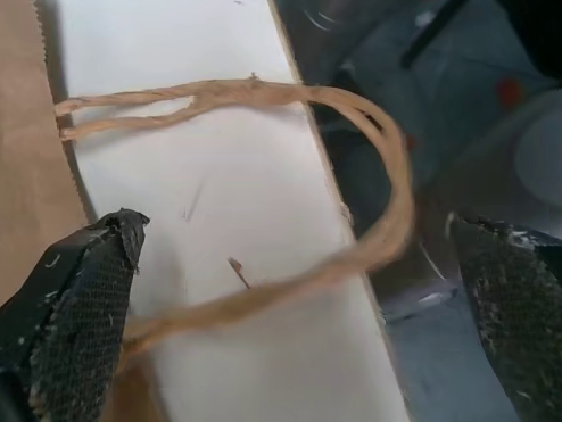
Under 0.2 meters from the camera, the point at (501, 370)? Yep
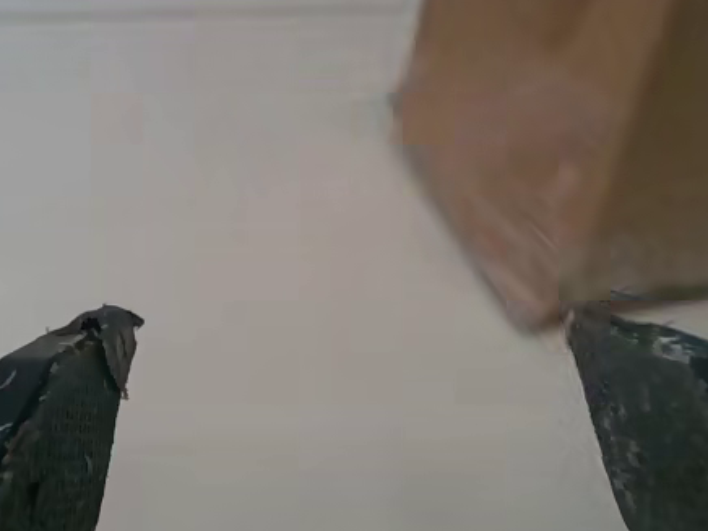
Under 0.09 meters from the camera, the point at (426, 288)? Nope
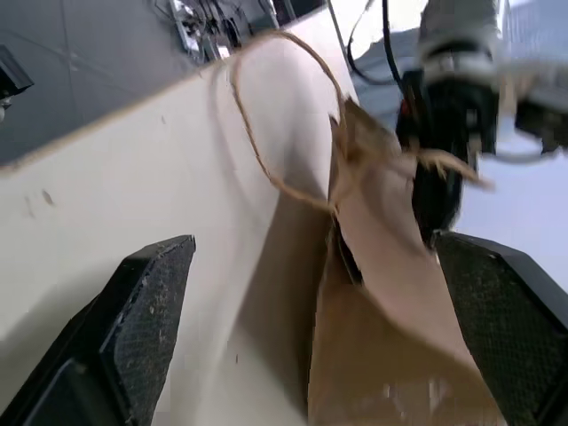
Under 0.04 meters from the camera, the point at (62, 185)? Nope
